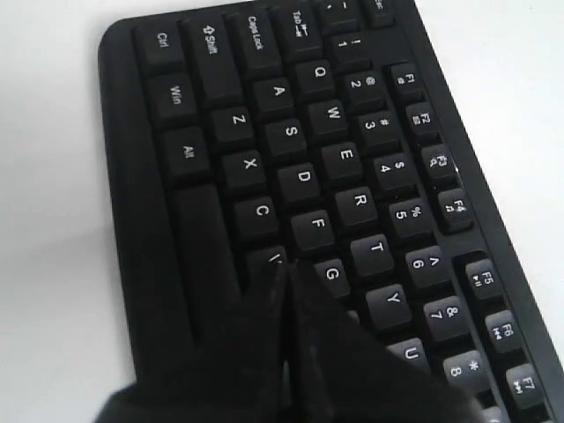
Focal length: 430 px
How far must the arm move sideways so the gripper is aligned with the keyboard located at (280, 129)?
left by 0.001 m
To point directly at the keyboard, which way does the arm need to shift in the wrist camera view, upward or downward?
up
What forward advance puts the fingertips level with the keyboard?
0.068 m
